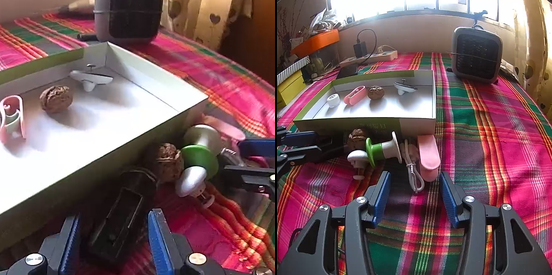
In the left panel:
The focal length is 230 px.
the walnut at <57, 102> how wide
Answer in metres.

It measures about 0.029 m.

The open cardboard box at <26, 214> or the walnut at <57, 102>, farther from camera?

Probably the walnut.

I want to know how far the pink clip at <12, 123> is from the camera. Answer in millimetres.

It's about 169 mm away.

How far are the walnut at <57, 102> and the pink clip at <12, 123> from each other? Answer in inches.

Close to 1.7 in.

